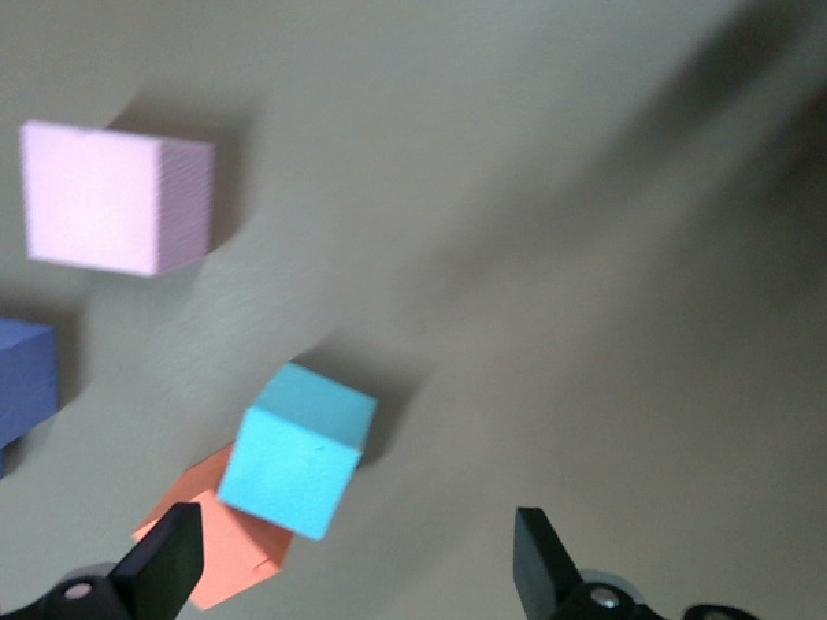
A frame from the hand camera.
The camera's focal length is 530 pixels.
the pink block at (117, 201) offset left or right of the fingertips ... Left by 11.3 cm
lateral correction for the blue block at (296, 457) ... Left
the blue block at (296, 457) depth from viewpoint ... 26.4 cm
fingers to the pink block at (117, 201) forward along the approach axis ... 8.1 cm
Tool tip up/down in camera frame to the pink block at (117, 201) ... Up
